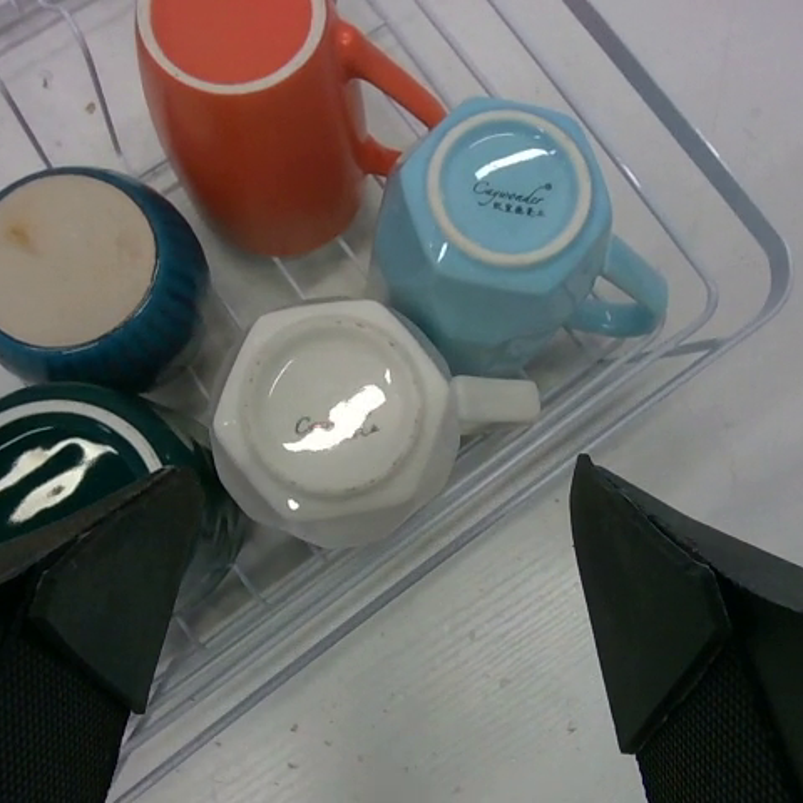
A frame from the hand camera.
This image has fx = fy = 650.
Measure how far the green cup at column 54, row 447 is from the gripper's fingertips. In centimeters, please.
=> 10.5 centimetres
Lateral offset, tool tip to the light blue cup at column 492, row 250 (centimeters)?
=> 3.1 centimetres right
Is the gap between the fingertips and the dish rack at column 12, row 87 smaller than 64 centimetres? Write 1 for yes and 0 for no.
=> 1
Would a 9 centimetres advance of the TCP along its approach vector fall short of the light blue cup at column 492, row 250? Write 1 for yes and 0 for no.
=> 0
